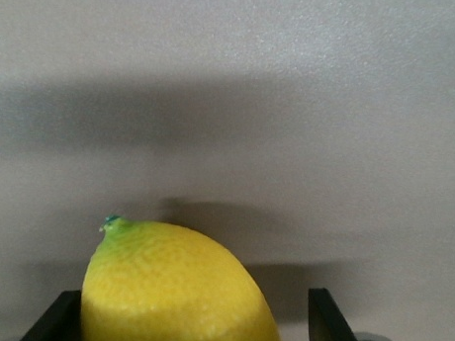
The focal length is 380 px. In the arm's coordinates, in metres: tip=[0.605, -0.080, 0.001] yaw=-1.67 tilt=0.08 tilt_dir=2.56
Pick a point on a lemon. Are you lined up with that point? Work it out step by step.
Lemon: at (175, 307)
Spot straight below the gripper: (196, 294)
Gap right in the picture ≈ -0.002 m
Gap up in the picture ≈ 0.021 m (measured parallel to the ground, though from here the point appears below the landing spot)
Picture right, in the arm's axes = (cos(yaw), sin(yaw)) = (cos(-1.67), sin(-1.67)) = (-0.099, -0.995)
Picture up, in the arm's axes = (-sin(yaw), cos(yaw)) = (0.995, -0.099)
Move = gap right × picture right + gap up × picture up = -0.002 × (-0.099, -0.995) + 0.021 × (0.995, -0.099) = (0.021, 0.000) m
New position = tip + move = (0.605, -0.080) + (0.021, 0.000) = (0.626, -0.080) m
Distance to move = √(0.021² + 0.000²) = 0.021 m
Lined up (within 0.02 m)? 0.021 ≥ 0.02, so no
